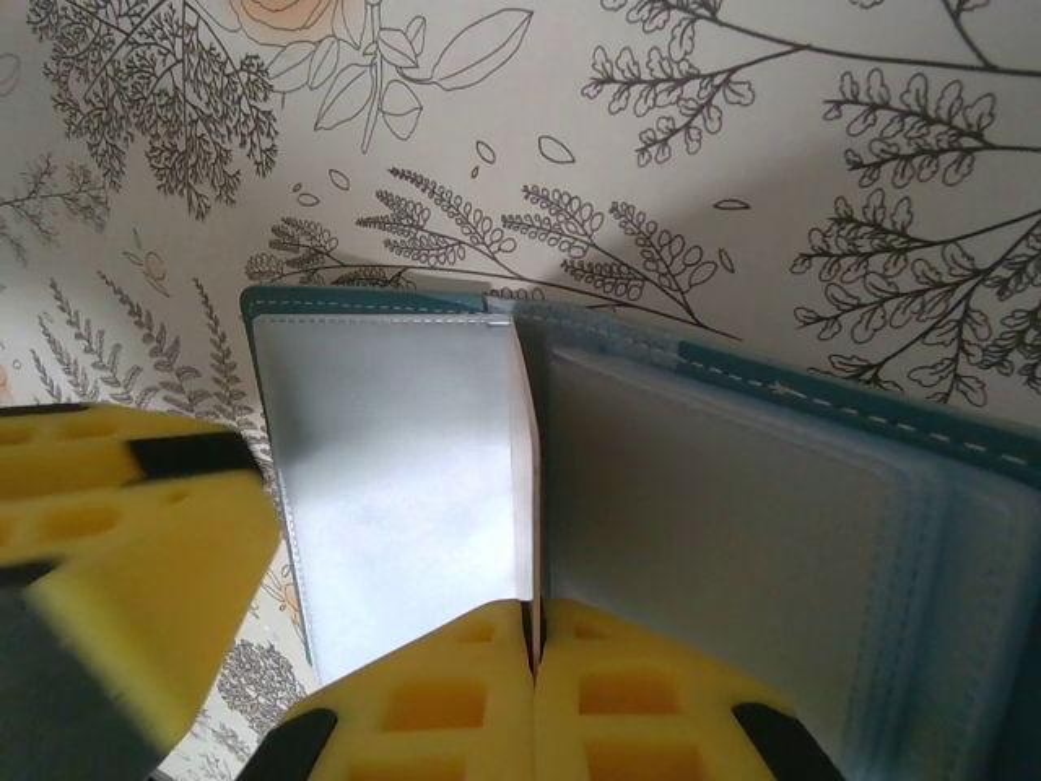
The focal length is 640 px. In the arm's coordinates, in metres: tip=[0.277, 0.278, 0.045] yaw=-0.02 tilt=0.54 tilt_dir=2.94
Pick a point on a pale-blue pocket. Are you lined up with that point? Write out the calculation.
Pale-blue pocket: pixel (732, 536)
Spot straight below the gripper: (613, 533)
Gap right in the picture ≈ 0.022 m
Gap up in the picture ≈ 0.007 m
Picture right, in the arm's axes = (cos(yaw), sin(yaw)) = (cos(-0.02), sin(-0.02)) = (1.000, -0.020)
Picture up, in the arm's axes = (-sin(yaw), cos(yaw)) = (0.020, 1.000)
Move = gap right × picture right + gap up × picture up = 0.022 × (1.000, -0.020) + 0.007 × (0.020, 1.000) = (0.022, 0.007) m
Goal = tip + move = (0.277, 0.278) + (0.022, 0.007) = (0.299, 0.285) m
Length of the move = √(0.022² + 0.007²) = 0.023 m
Lined up (within 0.02 m)? 0.023 ≥ 0.02, so no
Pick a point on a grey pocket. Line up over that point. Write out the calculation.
Grey pocket: pixel (391, 488)
Spot straight below the gripper: (613, 533)
Gap right in the picture ≈ -0.053 m
Gap up in the picture ≈ -0.004 m
Picture right, in the arm's axes = (cos(yaw), sin(yaw)) = (cos(-0.02), sin(-0.02)) = (1.000, -0.020)
Picture up, in the arm's axes = (-sin(yaw), cos(yaw)) = (0.020, 1.000)
Move = gap right × picture right + gap up × picture up = -0.053 × (1.000, -0.020) + (-0.004) × (0.020, 1.000) = (-0.053, -0.003) m
Goal = tip + move = (0.277, 0.278) + (-0.053, -0.003) = (0.224, 0.275) m
Length of the move = √((-0.053)² + (-0.003)²) = 0.053 m
Lined up to begin with (within 0.02 m)? 0.053 ≥ 0.02, so no
